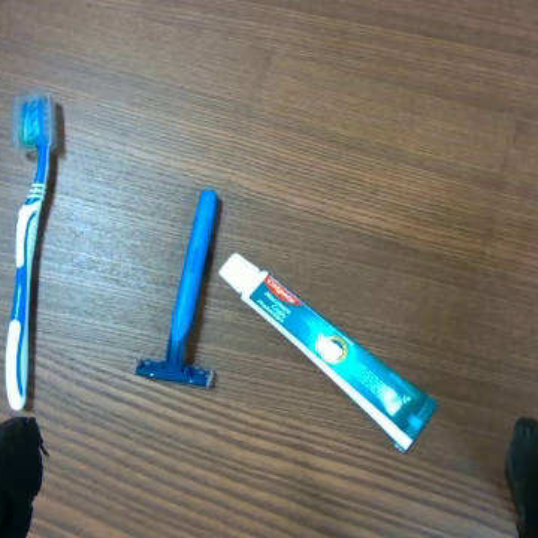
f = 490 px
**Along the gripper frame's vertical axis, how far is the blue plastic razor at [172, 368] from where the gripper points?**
The TCP, moving up or down in the end effector's frame to center on the blue plastic razor at [172, 368], needs to go 9.3cm down.

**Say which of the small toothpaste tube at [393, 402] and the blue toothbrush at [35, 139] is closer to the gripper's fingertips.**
The small toothpaste tube, it's closer.

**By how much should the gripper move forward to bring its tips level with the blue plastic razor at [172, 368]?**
Roughly 14.5cm ahead of the tips.

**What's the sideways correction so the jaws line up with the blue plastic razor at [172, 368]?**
5.7cm left to line up with the blue plastic razor at [172, 368].

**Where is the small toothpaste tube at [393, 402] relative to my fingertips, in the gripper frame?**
Measured from the fingertips in gripper coordinates, the small toothpaste tube at [393, 402] lies 6.5cm right, 11.2cm down and 13.9cm forward.

